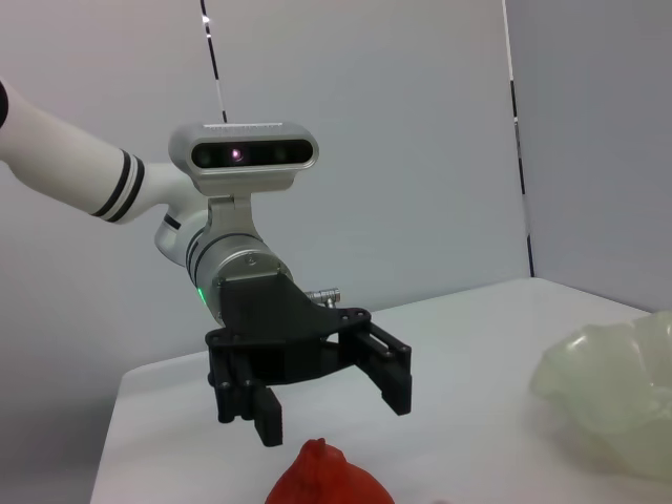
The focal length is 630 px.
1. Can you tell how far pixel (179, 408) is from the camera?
roughly 665 mm
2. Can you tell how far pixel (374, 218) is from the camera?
roughly 892 mm
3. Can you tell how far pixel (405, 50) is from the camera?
roughly 861 mm
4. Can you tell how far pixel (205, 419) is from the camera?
roughly 627 mm
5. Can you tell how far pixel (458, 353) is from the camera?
roughly 696 mm
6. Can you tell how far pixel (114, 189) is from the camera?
roughly 504 mm
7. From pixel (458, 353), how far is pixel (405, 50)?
roughly 418 mm
